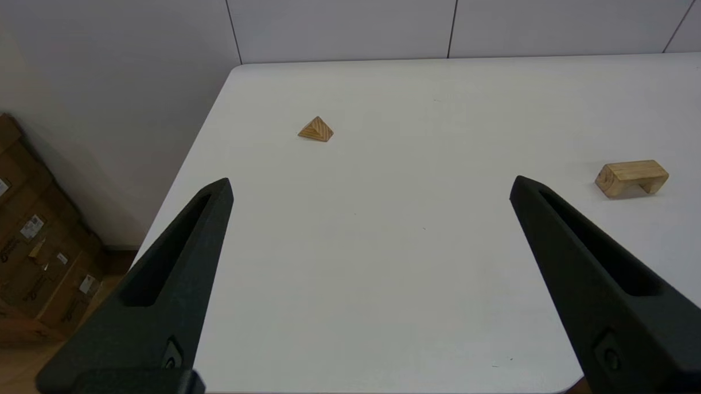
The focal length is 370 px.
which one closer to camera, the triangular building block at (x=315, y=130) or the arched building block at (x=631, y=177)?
the arched building block

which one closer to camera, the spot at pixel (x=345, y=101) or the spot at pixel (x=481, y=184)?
the spot at pixel (x=481, y=184)

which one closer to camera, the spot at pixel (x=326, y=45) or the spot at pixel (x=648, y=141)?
the spot at pixel (x=648, y=141)

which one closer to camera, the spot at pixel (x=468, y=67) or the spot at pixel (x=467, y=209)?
the spot at pixel (x=467, y=209)

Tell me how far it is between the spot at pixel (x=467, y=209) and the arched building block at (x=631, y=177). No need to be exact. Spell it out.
one hundred eighty-nine millimetres

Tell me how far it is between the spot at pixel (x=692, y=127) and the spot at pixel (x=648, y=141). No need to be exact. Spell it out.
eighty-eight millimetres

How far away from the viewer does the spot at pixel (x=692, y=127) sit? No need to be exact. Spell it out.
five hundred forty-one millimetres

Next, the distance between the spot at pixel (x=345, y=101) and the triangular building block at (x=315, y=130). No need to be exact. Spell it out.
one hundred one millimetres

